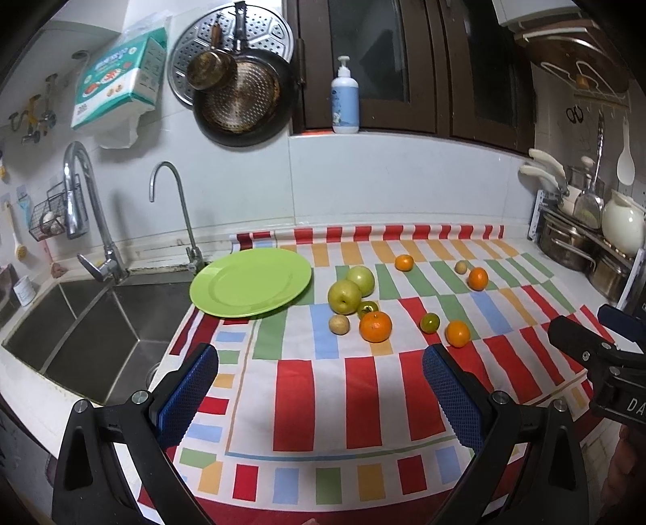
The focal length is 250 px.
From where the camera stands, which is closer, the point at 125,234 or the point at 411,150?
the point at 411,150

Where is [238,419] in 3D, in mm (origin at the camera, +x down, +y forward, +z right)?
(150, 217, -85)

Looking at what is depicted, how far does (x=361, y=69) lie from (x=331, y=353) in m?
0.61

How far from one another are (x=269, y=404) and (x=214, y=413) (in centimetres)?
6.3

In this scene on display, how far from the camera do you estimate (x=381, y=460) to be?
0.571ft

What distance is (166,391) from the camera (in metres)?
0.07

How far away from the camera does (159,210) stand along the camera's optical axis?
1.730 ft

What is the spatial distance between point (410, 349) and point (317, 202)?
0.38 m

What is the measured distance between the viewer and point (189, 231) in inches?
18.28

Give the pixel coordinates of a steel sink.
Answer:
(81, 323)

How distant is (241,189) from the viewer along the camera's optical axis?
0.52 m

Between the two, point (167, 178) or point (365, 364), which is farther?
point (167, 178)

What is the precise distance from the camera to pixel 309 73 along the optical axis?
1.437ft

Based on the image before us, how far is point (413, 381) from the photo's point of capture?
0.25m

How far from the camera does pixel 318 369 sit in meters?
0.27

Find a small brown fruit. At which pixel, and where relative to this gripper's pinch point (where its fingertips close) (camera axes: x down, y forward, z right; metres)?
[338, 324], offset (0.029, 0.182, 0.024)

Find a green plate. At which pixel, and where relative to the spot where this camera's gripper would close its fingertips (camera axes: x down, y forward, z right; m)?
(250, 283), offset (-0.019, 0.299, -0.123)

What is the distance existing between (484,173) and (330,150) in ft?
1.33

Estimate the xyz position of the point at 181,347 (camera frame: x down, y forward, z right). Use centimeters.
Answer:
(10.3, 30.4, -19.7)
